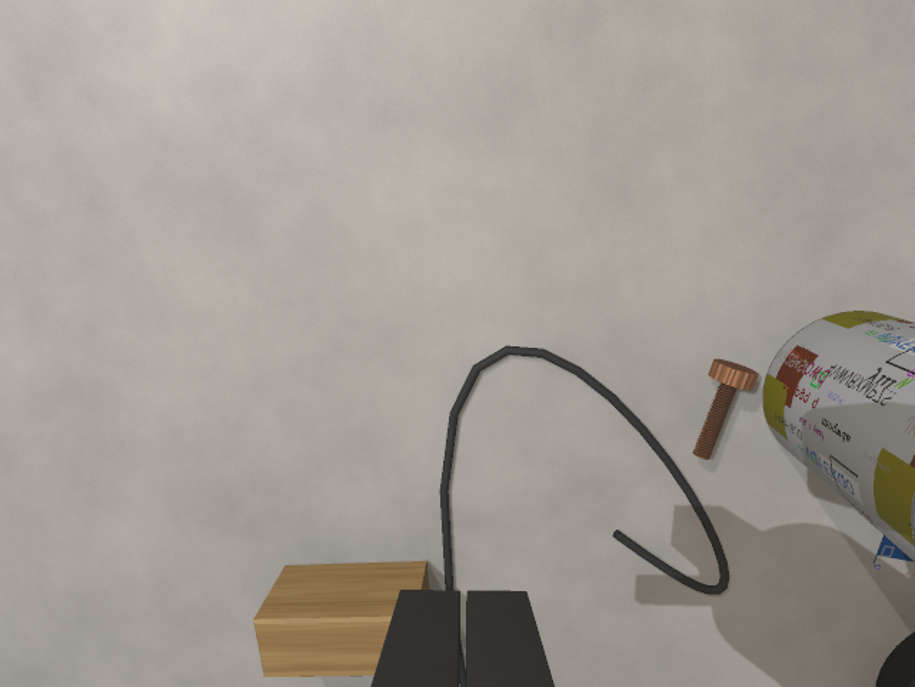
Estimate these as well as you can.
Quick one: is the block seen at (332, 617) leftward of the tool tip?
yes

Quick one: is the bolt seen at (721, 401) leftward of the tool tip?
no

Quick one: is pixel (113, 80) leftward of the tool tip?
yes

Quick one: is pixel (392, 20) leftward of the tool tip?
yes

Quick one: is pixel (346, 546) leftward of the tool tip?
yes

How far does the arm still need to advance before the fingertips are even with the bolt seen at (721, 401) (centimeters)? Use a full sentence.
The along-axis distance from the fingertips to the bolt seen at (721, 401) works out to 16.9 cm.

